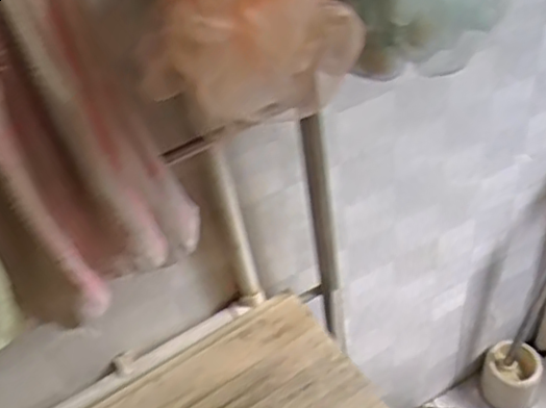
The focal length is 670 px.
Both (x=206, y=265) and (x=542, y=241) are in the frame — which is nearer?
(x=206, y=265)

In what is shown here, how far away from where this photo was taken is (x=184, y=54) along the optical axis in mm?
417

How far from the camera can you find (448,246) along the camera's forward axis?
3.417 feet

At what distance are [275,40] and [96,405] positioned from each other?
0.517 metres

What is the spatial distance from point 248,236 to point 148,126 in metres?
0.244

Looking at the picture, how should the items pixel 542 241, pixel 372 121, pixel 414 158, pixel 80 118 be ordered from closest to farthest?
pixel 80 118, pixel 372 121, pixel 414 158, pixel 542 241

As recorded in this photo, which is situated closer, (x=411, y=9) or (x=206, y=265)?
(x=411, y=9)

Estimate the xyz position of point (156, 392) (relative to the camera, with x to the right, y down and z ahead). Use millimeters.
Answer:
(-128, 210, 769)

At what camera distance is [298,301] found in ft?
2.720

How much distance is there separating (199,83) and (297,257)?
455 millimetres

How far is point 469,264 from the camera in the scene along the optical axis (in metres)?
1.113

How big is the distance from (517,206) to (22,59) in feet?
2.769

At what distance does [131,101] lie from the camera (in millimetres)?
537

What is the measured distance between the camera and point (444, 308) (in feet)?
3.851

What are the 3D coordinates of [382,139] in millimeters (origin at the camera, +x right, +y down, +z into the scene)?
(130, -76, 783)

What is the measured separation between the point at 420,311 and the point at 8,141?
2.730 ft

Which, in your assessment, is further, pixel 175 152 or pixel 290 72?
pixel 175 152

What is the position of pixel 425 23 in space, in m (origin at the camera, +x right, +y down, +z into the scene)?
(0.110, -0.130, 0.471)

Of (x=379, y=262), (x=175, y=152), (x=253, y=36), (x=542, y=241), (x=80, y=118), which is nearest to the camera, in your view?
(x=253, y=36)

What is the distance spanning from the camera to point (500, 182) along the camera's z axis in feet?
3.317

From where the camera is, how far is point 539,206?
110.6 centimetres

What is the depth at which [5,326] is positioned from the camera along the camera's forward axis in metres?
0.560

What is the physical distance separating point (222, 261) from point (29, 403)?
26.1 centimetres
